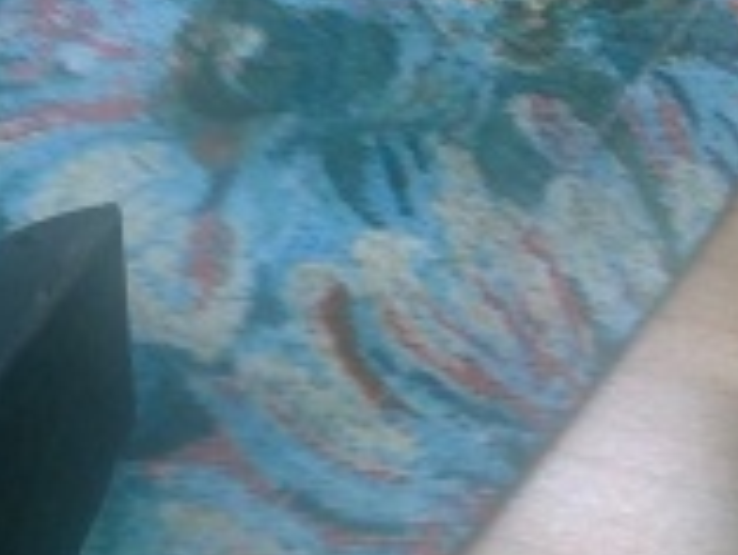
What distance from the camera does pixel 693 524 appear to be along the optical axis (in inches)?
4.42

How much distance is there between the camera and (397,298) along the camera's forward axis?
0.424 feet

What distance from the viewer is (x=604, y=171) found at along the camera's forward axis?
0.437 ft

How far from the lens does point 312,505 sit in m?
0.119

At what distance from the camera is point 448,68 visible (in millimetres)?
140

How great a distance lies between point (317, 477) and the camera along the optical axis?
12.0cm

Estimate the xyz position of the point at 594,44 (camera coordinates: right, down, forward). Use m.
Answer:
(0.031, -0.032, 0.140)

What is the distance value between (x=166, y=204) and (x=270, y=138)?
0.055 ft

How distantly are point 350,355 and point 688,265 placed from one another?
4.3cm

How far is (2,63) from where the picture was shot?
144 millimetres

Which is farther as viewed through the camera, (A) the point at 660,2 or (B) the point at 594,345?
(A) the point at 660,2

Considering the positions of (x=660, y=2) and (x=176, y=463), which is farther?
(x=660, y=2)

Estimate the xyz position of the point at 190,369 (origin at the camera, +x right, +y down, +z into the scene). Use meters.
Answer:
(-0.022, 0.011, 0.126)

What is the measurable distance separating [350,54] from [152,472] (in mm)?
63

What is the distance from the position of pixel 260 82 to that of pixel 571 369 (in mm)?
59

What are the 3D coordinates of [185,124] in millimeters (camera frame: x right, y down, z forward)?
(-25, -21, 141)

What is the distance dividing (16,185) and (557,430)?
0.076 metres

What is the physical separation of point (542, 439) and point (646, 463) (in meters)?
0.012

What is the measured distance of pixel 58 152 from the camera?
138 mm

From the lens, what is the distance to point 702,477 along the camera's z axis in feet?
0.375
